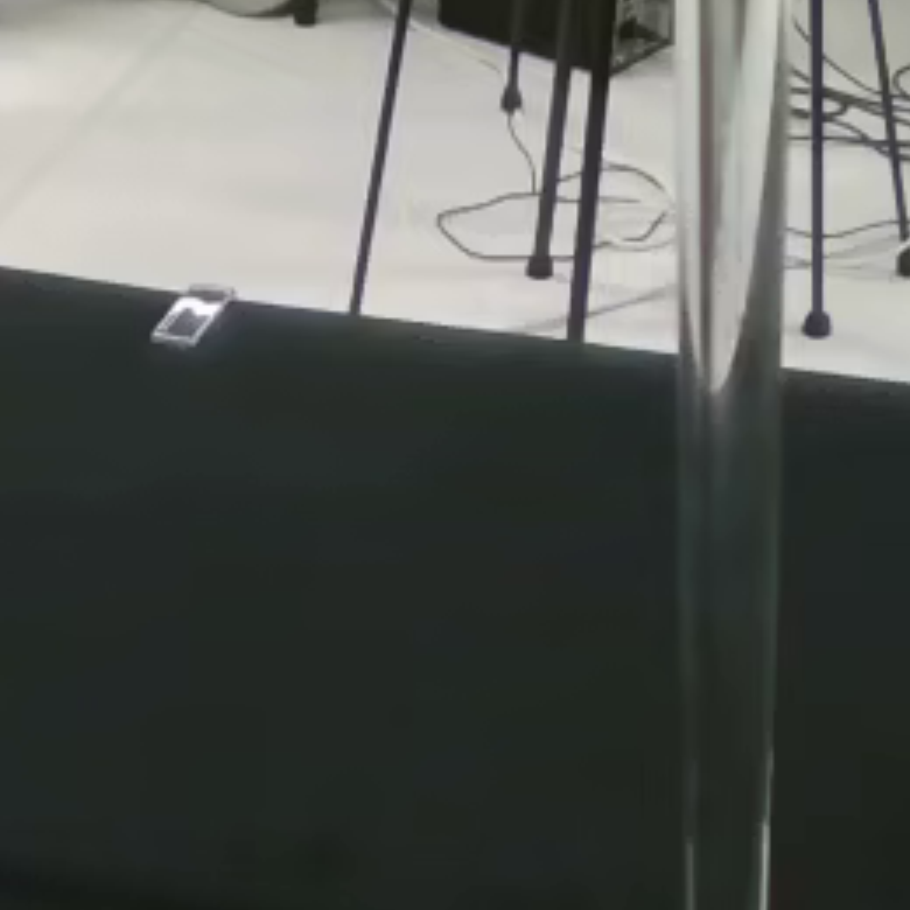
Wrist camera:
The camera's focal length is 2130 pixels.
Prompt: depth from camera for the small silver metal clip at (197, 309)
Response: 84.3 cm.

